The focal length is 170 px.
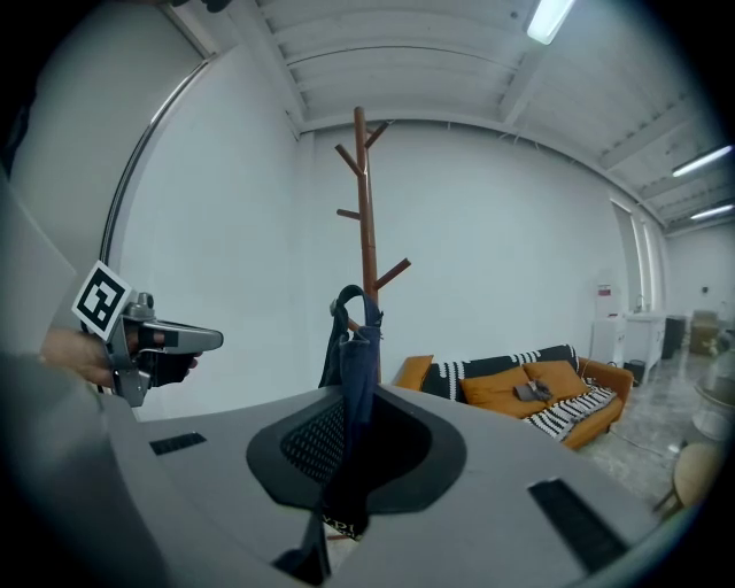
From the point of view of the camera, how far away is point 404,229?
45.03 inches

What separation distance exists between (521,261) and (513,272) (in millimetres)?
122

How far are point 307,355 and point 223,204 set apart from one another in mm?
1027

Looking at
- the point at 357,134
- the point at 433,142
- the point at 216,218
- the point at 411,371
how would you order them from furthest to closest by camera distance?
the point at 433,142, the point at 411,371, the point at 216,218, the point at 357,134

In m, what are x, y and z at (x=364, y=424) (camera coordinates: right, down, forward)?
(-0.001, 0.073, 0.086)

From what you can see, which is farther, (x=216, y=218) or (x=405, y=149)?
(x=405, y=149)

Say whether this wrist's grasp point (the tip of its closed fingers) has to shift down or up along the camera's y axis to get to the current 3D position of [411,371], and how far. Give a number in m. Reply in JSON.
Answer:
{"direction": "down", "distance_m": 0.400}

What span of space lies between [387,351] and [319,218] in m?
1.057

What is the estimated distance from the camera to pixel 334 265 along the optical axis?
1.170 meters

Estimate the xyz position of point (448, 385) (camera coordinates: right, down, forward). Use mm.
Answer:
(528, 577, 987)

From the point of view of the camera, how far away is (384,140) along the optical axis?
116.1 centimetres

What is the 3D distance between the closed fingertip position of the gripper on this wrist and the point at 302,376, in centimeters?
127.4

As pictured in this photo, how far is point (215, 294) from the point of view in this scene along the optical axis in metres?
0.571

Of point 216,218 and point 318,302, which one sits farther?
point 318,302

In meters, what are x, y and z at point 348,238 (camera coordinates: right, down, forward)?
(-0.125, -0.401, 1.166)

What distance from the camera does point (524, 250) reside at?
101.7 centimetres

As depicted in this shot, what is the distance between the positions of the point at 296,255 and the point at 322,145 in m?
0.994

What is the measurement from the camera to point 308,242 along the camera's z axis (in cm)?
116.6

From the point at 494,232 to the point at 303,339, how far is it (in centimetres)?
157.5

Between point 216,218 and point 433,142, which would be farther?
point 433,142

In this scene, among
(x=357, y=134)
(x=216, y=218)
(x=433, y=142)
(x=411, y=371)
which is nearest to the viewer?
(x=357, y=134)

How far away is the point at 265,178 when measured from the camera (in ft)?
2.735

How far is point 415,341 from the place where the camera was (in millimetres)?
1127

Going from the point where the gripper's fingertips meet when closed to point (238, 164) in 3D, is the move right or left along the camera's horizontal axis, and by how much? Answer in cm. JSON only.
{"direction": "left", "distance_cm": 61.5}

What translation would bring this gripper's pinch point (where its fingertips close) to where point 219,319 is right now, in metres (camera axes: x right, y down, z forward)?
(-0.601, 0.046, 0.485)

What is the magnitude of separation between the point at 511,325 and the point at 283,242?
5.621 feet

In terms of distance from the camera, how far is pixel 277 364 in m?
0.976
